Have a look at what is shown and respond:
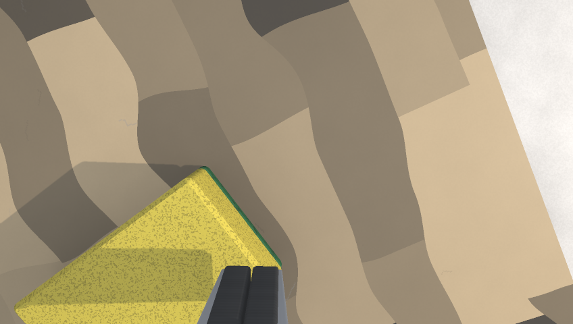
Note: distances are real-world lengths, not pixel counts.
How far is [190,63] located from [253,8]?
38 millimetres

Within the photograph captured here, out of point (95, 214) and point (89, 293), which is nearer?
point (89, 293)

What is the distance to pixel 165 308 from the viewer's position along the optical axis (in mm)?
164

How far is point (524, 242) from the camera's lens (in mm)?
192

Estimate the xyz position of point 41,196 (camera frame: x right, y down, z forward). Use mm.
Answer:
(-119, 17, 191)

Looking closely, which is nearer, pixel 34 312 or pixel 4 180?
pixel 34 312

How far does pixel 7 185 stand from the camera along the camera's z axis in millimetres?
191

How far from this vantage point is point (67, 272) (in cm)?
16.2

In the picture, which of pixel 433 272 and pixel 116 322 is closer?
pixel 116 322

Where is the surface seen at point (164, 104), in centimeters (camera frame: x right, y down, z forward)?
(-5.7, -2.7, 18.4)

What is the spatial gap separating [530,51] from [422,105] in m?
0.054

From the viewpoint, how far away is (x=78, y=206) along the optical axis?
19.2 cm

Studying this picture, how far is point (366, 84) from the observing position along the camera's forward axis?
18.1 cm

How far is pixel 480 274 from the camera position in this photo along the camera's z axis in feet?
0.638

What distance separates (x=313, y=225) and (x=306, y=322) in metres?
0.051

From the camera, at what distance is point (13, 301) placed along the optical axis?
19.9 centimetres

